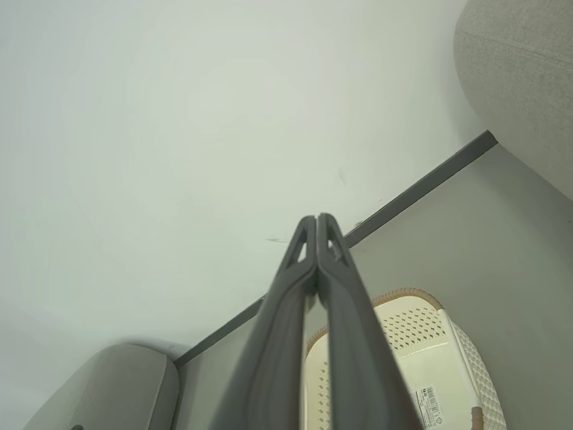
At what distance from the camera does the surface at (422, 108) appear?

around 55.6 cm

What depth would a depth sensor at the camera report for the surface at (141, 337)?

around 116.8 cm

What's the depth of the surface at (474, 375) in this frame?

around 30.8 cm

